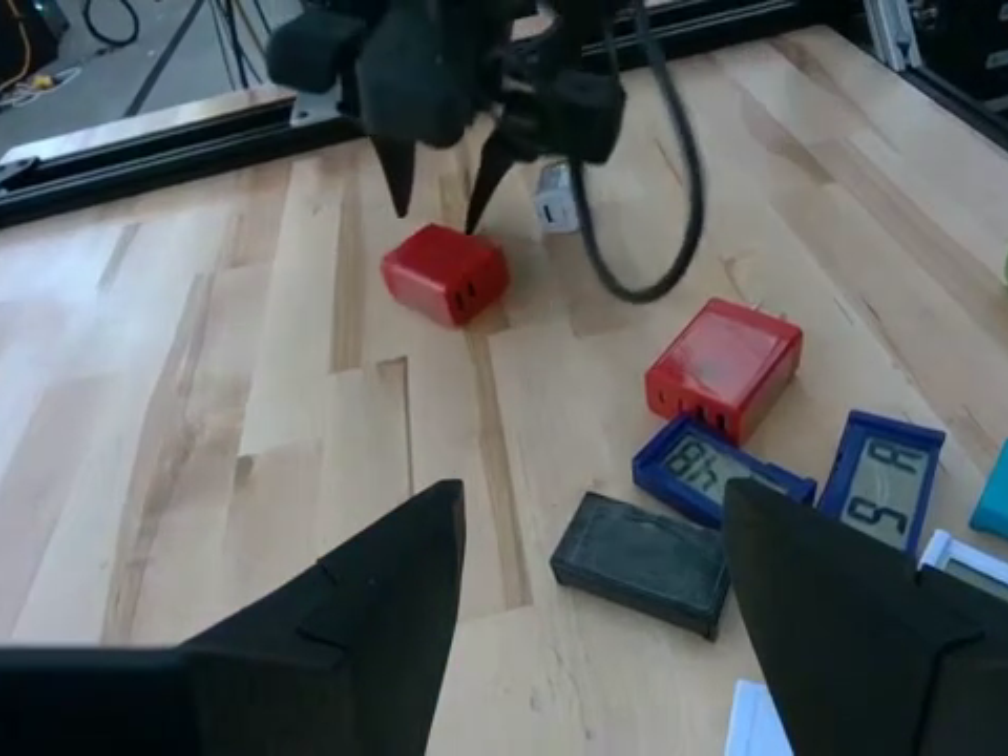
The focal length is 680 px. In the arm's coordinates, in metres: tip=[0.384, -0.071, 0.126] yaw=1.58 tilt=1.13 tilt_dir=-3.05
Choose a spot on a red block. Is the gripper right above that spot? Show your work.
Red block: pixel (725, 368)
Going straight down, the gripper lands: below the picture
Gap right in the picture ≈ 0.048 m
Gap up in the picture ≈ 0.140 m
Picture right, in the arm's axes = (cos(yaw), sin(yaw)) = (cos(1.58), sin(1.58)) = (-0.009, 1.000)
Picture up, in the arm's axes = (-sin(yaw), cos(yaw)) = (-1.000, -0.009)
Move = gap right · picture right + gap up · picture up = 0.048 · (-0.009, 1.000) + 0.140 · (-1.000, -0.009) = (-0.140, 0.047) m
New position = tip + move = (0.384, -0.071) + (-0.140, 0.047) = (0.244, -0.024) m
Length of the move = √((-0.140)² + 0.047²) = 0.148 m
Lined up (within 0.02 m)? 0.148 ≥ 0.02, so no
